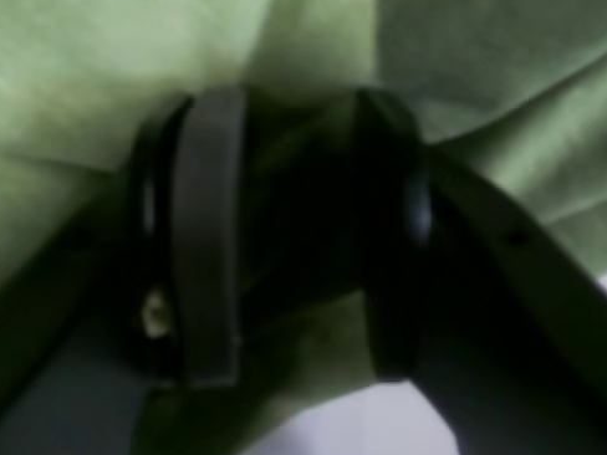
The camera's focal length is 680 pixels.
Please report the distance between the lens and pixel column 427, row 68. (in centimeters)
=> 10.9
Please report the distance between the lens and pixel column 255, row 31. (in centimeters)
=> 11.6
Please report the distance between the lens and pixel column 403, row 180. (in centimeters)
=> 8.3
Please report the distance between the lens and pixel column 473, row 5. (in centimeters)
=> 10.5
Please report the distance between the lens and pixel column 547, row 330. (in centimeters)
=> 6.5
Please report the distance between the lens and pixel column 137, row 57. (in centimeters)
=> 11.6
